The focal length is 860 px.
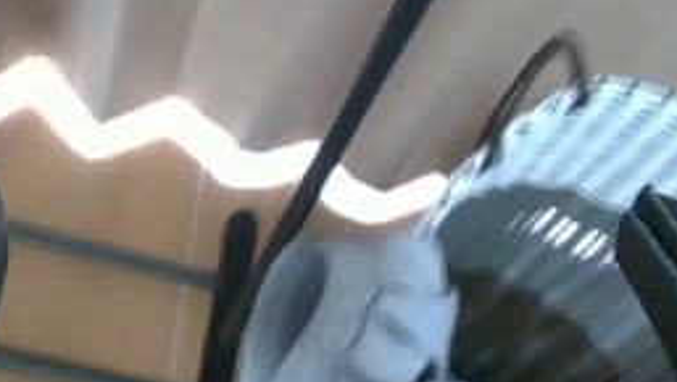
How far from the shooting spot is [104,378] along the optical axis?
3.047ft

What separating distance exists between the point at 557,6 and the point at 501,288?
0.319 metres

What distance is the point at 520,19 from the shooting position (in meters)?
0.942

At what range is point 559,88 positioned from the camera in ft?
2.398

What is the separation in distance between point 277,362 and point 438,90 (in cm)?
59.4

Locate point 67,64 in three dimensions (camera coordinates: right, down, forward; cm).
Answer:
(-32.2, -14.9, 100.8)

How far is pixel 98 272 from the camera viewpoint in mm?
1002

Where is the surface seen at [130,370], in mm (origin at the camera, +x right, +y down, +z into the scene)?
(-239, 207, 957)

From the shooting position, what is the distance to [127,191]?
107.4 cm

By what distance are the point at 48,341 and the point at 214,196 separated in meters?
0.290

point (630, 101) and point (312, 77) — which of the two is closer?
point (630, 101)

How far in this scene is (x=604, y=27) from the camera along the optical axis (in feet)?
3.115

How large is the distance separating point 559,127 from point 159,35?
0.455m

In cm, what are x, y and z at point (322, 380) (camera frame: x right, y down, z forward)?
(-0.9, 11.1, 49.3)

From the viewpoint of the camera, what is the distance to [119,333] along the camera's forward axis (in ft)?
3.200

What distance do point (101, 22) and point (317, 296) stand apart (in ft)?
1.852

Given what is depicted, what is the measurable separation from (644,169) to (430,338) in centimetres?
42.3

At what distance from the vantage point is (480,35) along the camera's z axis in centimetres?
96.4

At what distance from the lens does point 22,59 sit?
100.4 cm

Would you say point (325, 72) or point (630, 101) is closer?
point (630, 101)
